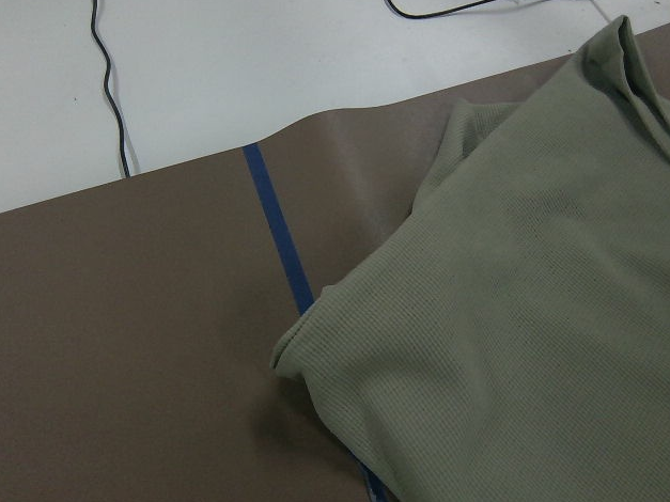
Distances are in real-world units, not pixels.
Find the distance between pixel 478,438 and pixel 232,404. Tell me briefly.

Straight-line distance, pixel 478,438 to pixel 232,404: 12.5 centimeters.

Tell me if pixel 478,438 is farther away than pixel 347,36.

no

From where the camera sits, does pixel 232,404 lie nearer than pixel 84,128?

yes

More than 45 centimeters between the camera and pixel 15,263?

no

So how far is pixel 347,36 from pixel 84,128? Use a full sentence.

The distance separating pixel 347,36 and pixel 84,128 is roughly 26.9 centimeters.

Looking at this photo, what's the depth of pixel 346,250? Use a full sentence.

Pixel 346,250 sits 29.0 centimeters from the camera.

